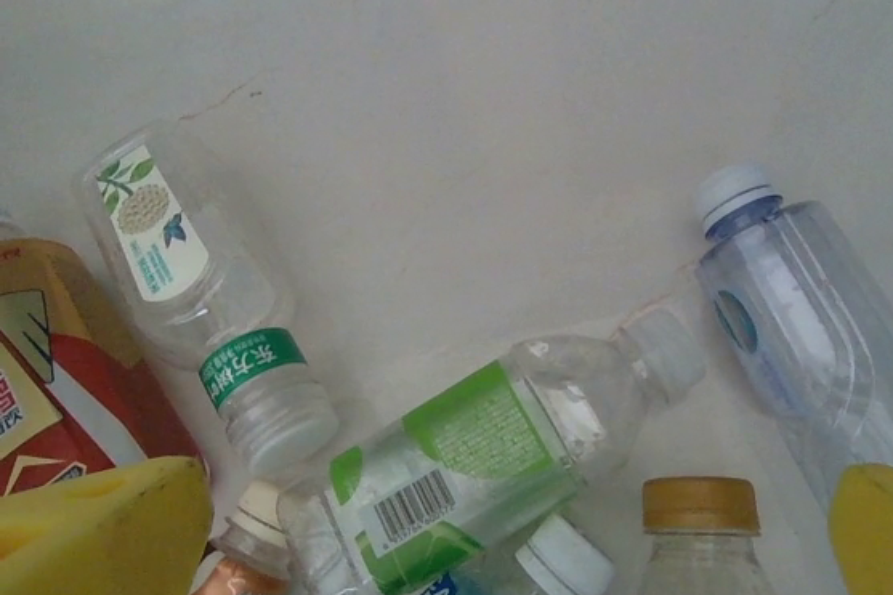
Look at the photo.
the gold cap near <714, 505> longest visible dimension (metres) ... 0.038
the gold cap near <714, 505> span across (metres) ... 0.017
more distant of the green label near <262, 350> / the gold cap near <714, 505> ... green label
